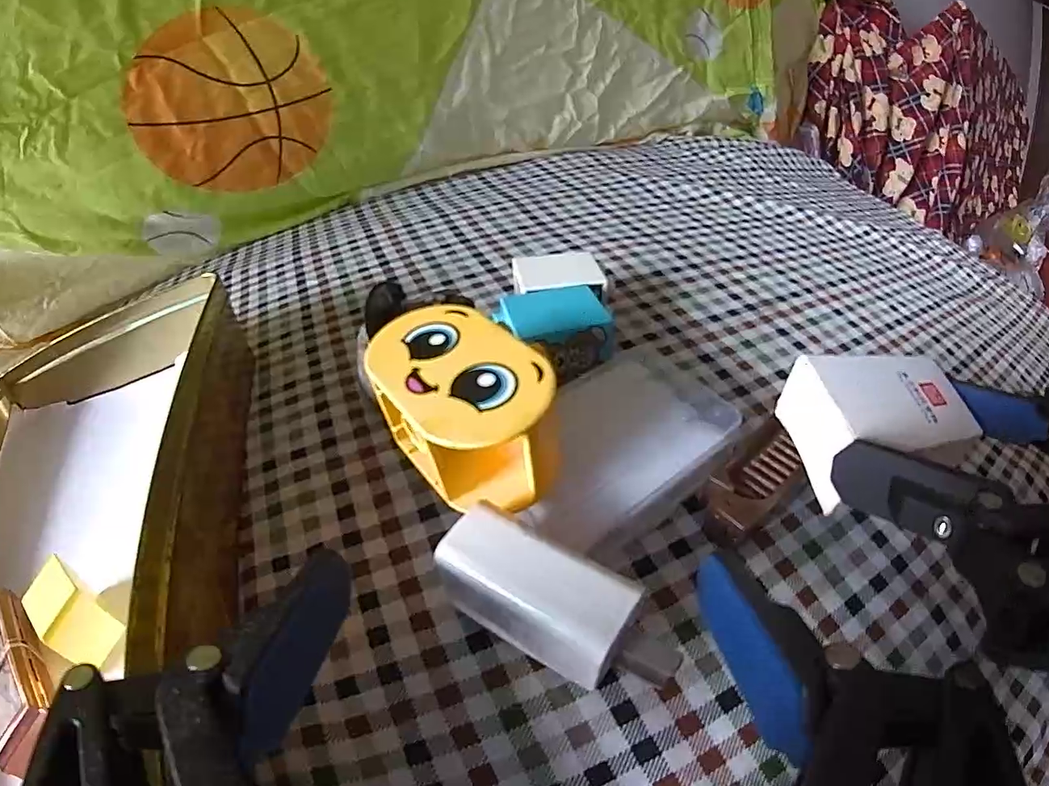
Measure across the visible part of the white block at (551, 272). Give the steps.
Physical span ≈ 4.3 cm
Opposite edges: (512, 268), (607, 278)
Span in the image = √((607 − 512)² + (278 − 268)²) = 96 px
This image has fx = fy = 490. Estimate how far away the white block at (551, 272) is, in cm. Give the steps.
Depth = focal length × physical span ÷ span in the image = 490 × 4.3 ÷ 96 = 21.9 cm
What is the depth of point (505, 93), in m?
0.360
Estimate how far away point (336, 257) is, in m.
0.308
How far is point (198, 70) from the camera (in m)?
0.218
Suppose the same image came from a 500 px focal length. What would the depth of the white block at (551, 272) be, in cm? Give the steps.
Depth = focal length × physical span ÷ span in the image = 500 × 4.3 ÷ 96 = 22.4 cm
